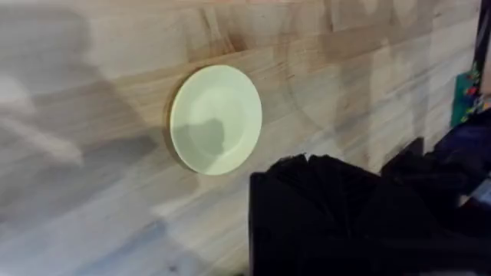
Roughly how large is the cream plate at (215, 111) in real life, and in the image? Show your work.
Actual size ≈ 11.4 cm
Edges: (215, 66), (215, 174)
Size in pixels = 174 - 66 = 108 px
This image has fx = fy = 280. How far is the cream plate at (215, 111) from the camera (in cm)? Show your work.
Distance from the camera = focal length · actual size / size in pixels = 280 · 11.4 / 108 = 29.6 cm
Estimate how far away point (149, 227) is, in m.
0.27
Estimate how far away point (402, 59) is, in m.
0.56
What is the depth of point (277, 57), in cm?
34.0
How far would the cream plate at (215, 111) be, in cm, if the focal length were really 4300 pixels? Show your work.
Distance from the camera = focal length · actual size / size in pixels = 4300 · 11.4 / 108 = 453.9 cm
